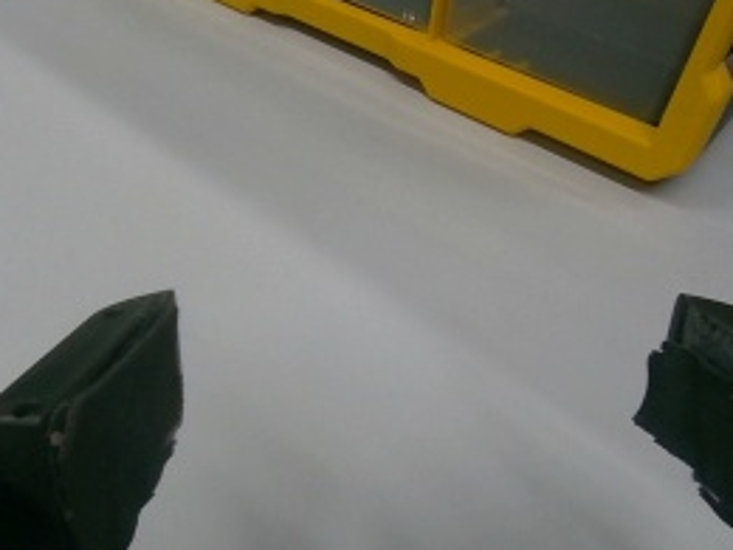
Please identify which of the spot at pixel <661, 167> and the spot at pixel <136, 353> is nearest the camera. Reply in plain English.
Going with the spot at pixel <136, 353>.
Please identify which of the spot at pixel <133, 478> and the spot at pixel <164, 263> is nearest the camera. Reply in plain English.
Going with the spot at pixel <133, 478>.
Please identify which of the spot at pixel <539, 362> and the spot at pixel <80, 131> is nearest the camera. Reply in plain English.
Going with the spot at pixel <539, 362>.
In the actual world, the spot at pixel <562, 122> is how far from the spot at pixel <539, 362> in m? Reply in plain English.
Best guess: 0.13 m.
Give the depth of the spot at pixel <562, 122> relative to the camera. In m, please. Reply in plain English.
Around 0.28 m.
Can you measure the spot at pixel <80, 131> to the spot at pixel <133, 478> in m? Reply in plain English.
Close to 0.25 m.
